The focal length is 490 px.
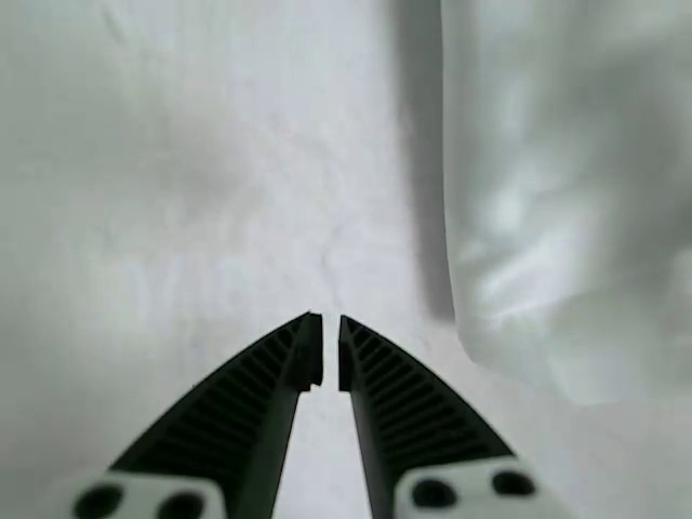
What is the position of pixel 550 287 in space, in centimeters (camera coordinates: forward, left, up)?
(17.2, -7.2, -1.0)

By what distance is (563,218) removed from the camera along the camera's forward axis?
16.5 centimetres

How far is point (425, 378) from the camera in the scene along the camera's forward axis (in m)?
0.105

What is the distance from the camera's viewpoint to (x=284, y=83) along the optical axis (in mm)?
154

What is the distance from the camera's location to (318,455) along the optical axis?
19.7 centimetres

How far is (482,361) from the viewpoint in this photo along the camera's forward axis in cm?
18.2

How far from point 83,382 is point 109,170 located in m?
0.084

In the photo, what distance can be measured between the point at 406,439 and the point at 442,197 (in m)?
0.096

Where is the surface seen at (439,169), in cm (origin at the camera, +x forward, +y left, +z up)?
(16.1, -3.1, 3.0)

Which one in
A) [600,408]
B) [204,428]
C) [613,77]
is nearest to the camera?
[204,428]

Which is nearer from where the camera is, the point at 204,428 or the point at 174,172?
the point at 204,428

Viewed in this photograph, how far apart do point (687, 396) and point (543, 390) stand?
54mm

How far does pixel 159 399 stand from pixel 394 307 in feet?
0.323

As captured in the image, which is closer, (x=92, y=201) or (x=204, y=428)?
(x=204, y=428)

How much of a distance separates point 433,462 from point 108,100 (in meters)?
0.145

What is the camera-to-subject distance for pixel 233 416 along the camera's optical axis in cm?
9.3

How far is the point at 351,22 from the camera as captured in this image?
14.8cm

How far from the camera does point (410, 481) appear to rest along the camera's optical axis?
7.5 centimetres

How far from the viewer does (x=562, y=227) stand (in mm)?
166

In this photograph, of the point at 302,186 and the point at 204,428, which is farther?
the point at 302,186

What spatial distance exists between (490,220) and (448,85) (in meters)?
0.046

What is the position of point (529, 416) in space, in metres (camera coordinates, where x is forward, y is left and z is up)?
(0.189, -0.071, -0.060)

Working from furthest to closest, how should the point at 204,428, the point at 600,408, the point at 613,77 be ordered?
the point at 600,408, the point at 613,77, the point at 204,428
